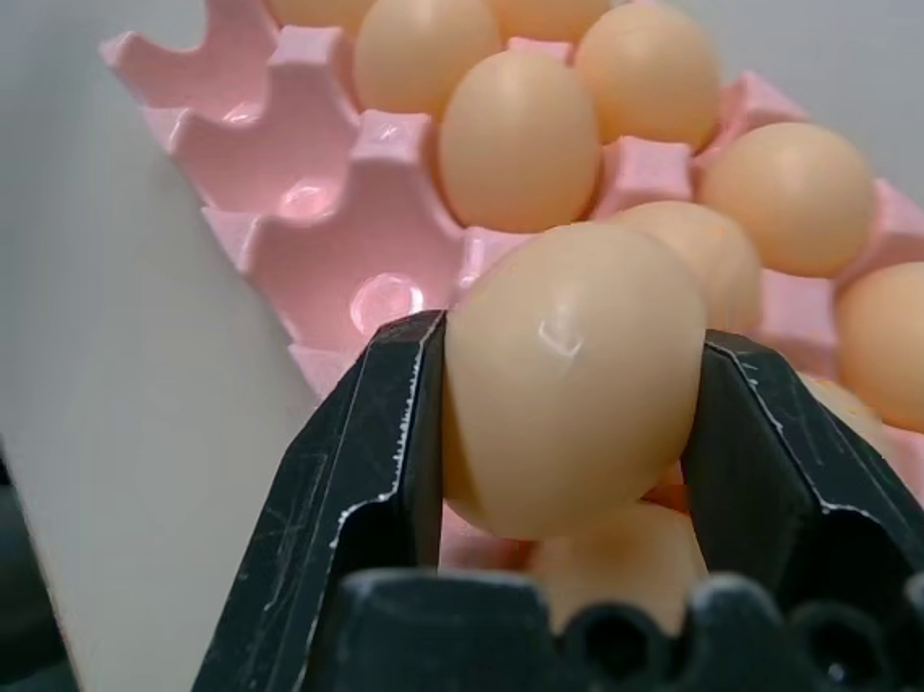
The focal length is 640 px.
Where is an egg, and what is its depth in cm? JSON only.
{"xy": [574, 355], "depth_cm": 7.8}
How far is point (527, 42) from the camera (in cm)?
17.9
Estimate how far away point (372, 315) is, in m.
0.17
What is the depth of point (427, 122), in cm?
16.1
